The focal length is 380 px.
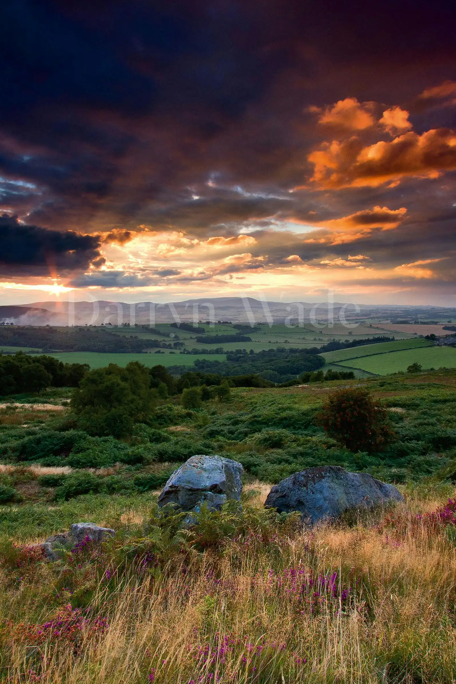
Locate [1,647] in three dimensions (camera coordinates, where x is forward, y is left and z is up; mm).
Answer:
(3581, 2068, -2778)

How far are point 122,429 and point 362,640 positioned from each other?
28.0 meters

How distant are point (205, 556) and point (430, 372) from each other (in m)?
67.2

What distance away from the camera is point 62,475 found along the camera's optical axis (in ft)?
61.6

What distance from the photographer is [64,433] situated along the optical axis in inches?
1044

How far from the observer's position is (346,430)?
19222 millimetres

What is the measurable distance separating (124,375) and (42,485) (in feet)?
58.4

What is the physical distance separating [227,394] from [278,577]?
48.7 m

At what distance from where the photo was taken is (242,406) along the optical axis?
43.3 meters

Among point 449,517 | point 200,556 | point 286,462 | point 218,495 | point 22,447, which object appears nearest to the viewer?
point 200,556

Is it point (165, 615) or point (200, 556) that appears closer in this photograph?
point (165, 615)

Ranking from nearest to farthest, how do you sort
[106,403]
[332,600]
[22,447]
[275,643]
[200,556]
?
[275,643] < [332,600] < [200,556] < [22,447] < [106,403]

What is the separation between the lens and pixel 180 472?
9.18 meters

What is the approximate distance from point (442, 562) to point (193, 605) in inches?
121

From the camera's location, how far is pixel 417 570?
4.81 metres

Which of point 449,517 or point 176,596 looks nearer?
point 176,596

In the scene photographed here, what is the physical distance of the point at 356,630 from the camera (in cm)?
339

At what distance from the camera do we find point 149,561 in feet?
18.1

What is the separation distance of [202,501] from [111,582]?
10.6 ft

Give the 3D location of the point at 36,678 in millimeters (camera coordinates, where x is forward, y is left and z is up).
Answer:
(2937, 1417, -2490)

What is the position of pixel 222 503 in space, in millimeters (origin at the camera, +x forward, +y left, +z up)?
(8371, 144, -3476)

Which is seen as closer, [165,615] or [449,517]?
[165,615]

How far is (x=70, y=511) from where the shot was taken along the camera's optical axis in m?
12.0
